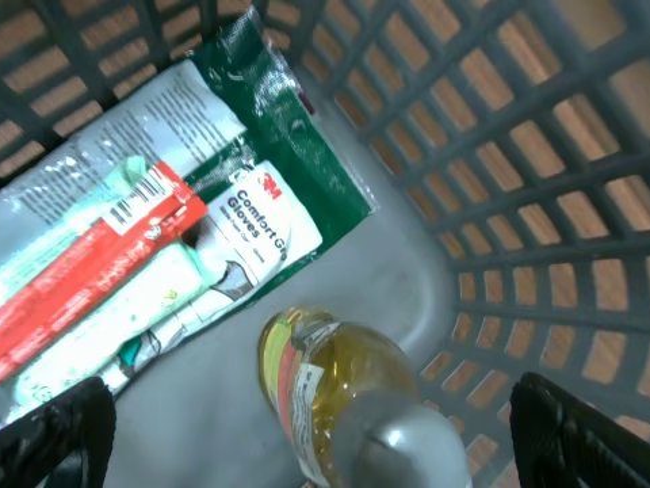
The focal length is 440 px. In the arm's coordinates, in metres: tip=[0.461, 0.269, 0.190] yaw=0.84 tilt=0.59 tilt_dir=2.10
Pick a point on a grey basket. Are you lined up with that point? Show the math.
Grey basket: pixel (543, 113)
Spot straight below the gripper: (252, 331)
Gap right in the picture ≈ 0.095 m
Gap up in the picture ≈ 0.090 m
Picture right, in the arm's axes = (cos(yaw), sin(yaw)) = (cos(0.84), sin(0.84)) = (0.667, 0.745)
Picture up, in the arm's axes = (-sin(yaw), cos(yaw)) = (-0.745, 0.667)
Move = gap right × picture right + gap up × picture up = 0.095 × (0.667, 0.745) + 0.090 × (-0.745, 0.667) = (-0.004, 0.131) m
Target = tip + move = (0.461, 0.269) + (-0.004, 0.131) = (0.457, 0.400) m
Length of the move = √((-0.004)² + 0.131²) = 0.131 m
Lined up (within 0.02 m)? 0.131 ≥ 0.02, so no
